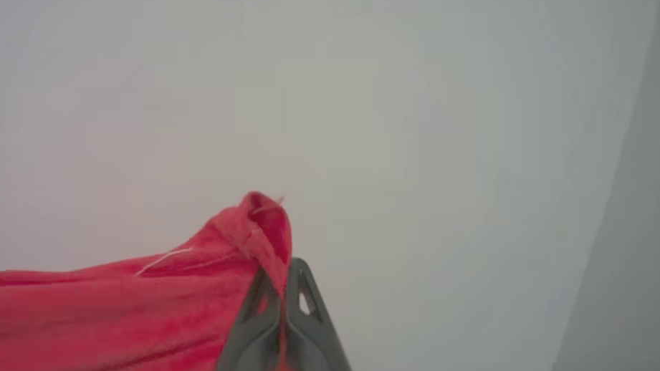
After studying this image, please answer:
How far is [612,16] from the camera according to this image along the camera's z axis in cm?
33.8

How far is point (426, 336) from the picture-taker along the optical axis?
34.9 centimetres

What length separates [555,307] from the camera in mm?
367

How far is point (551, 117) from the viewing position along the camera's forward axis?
36.9 centimetres

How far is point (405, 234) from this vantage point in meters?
0.316

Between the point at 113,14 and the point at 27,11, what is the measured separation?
87 millimetres

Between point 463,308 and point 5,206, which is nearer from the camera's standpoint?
point 5,206

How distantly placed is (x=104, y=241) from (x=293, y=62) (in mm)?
241

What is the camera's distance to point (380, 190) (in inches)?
12.14

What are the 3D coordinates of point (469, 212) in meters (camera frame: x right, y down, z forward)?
(0.120, 0.024, 0.325)

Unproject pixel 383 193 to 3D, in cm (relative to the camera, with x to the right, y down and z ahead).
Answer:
(4.4, 0.7, 30.9)

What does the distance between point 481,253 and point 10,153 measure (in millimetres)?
433

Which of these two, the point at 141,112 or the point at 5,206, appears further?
the point at 141,112

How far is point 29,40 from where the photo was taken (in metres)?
0.316

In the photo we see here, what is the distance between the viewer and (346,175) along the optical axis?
30.2 cm

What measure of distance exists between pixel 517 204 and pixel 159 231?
1.023 feet
